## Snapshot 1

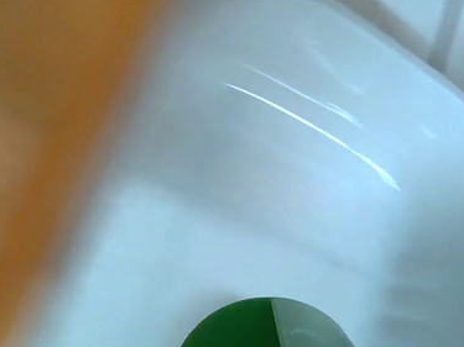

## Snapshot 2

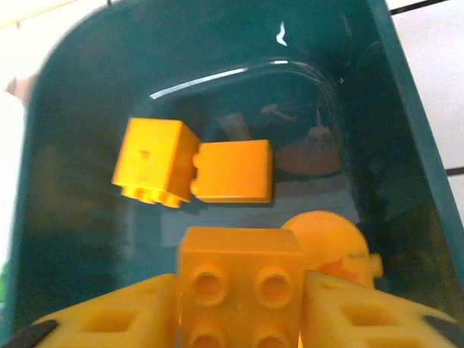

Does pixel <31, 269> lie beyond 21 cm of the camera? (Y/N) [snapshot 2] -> N
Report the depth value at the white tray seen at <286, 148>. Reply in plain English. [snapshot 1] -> 22 cm from the camera.
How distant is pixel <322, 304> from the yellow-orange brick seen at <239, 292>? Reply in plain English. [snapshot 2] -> 2 cm
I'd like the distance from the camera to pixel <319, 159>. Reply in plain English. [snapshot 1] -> That's 23 cm.
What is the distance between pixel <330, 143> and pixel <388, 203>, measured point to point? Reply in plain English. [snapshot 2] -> Close to 5 cm.
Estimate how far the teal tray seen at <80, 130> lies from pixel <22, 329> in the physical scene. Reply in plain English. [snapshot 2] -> Somewhere around 10 cm.
